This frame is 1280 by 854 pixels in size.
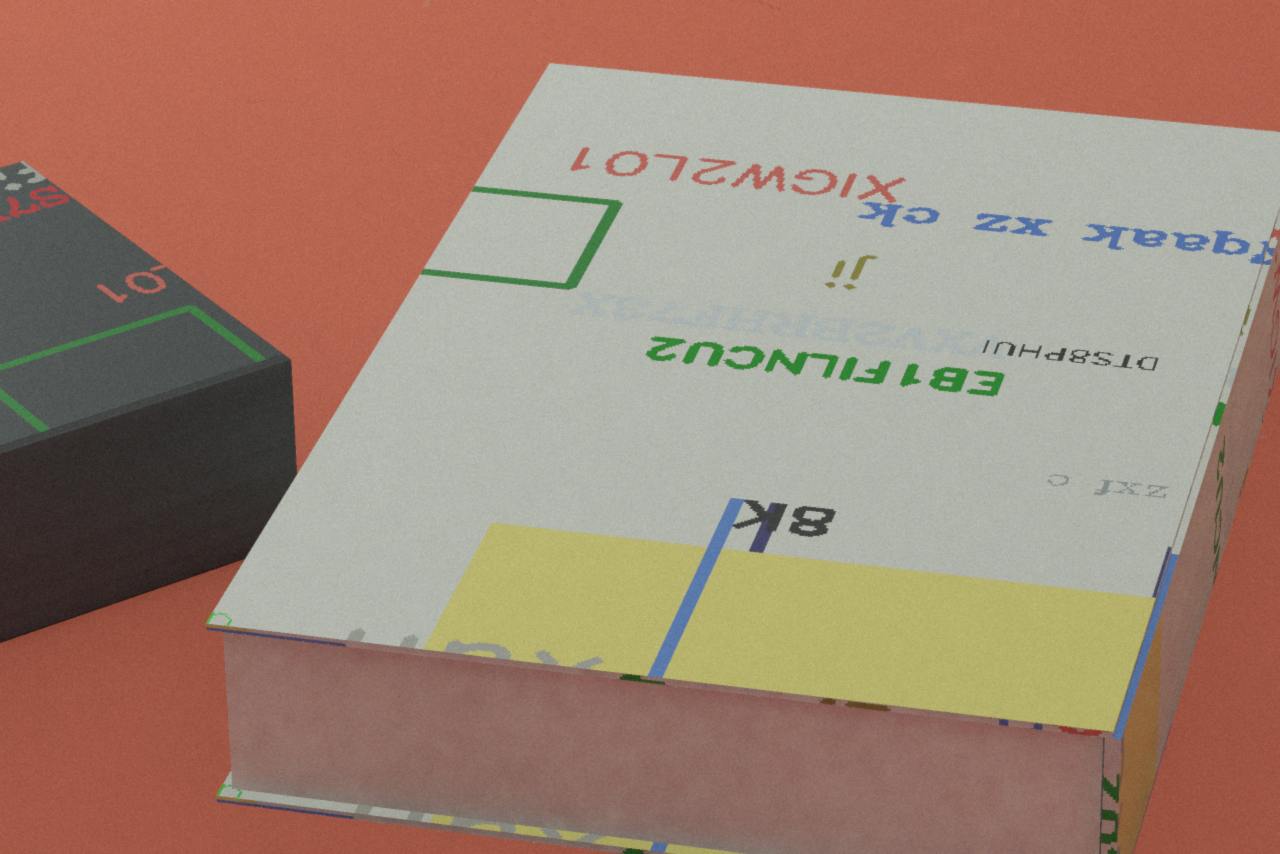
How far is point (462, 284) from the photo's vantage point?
757 mm

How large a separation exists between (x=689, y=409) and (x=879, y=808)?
0.260ft

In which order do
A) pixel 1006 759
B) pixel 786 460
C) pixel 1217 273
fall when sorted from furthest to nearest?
pixel 1217 273 > pixel 786 460 > pixel 1006 759

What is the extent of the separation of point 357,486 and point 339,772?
0.139 ft

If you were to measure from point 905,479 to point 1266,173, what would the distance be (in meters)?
0.107

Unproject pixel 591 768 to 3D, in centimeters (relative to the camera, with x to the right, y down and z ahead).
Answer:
(-0.6, 4.3, 67.5)

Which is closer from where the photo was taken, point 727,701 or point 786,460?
point 727,701

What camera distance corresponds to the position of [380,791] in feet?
2.247

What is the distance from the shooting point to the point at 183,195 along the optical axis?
0.844 meters

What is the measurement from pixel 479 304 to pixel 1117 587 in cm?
11.6

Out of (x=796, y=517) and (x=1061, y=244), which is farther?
(x=1061, y=244)

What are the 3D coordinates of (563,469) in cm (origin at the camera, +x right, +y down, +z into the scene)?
(-1.0, 0.6, 71.0)

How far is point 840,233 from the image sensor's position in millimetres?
770

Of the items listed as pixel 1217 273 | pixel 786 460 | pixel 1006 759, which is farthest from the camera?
pixel 1217 273

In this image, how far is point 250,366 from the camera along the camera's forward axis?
730 millimetres

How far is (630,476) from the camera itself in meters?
0.708

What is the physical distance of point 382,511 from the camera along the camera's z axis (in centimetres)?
70.1

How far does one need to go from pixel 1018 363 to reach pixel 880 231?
0.044 metres

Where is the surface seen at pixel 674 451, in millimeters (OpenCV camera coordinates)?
(5, 3, 714)

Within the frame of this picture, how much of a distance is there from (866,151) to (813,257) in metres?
0.035

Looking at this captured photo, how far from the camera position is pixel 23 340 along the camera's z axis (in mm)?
737

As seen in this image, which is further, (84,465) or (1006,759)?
(84,465)

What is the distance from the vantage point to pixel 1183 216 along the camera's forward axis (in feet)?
2.536
